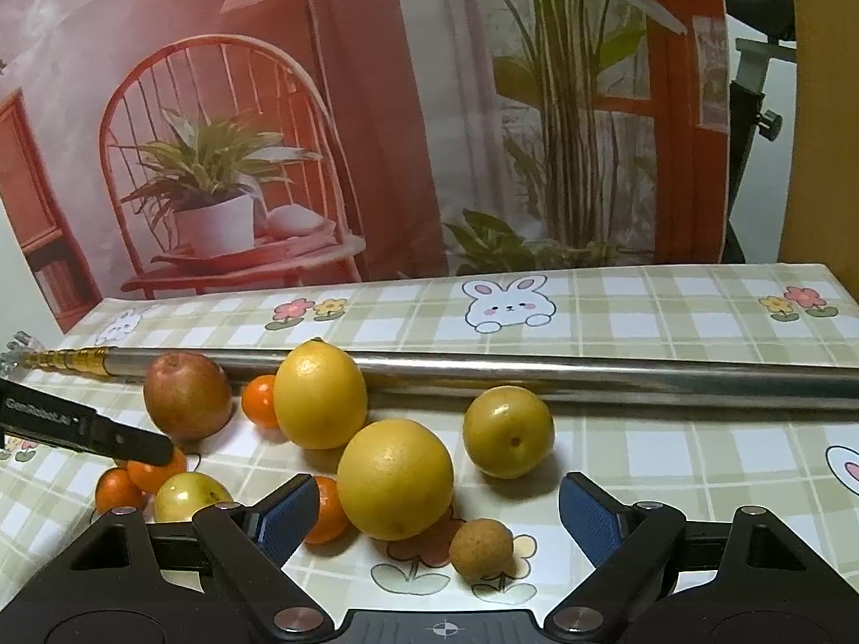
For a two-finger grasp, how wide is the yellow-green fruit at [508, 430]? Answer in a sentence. The true width of the yellow-green fruit at [508, 430] is 4.7 cm.
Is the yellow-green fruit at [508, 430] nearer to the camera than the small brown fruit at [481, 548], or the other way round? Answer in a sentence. Depth-wise, of the small brown fruit at [481, 548] and the yellow-green fruit at [508, 430], the nearer is the small brown fruit.
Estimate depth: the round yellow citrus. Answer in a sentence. The camera is separated from the round yellow citrus by 20.7 cm.
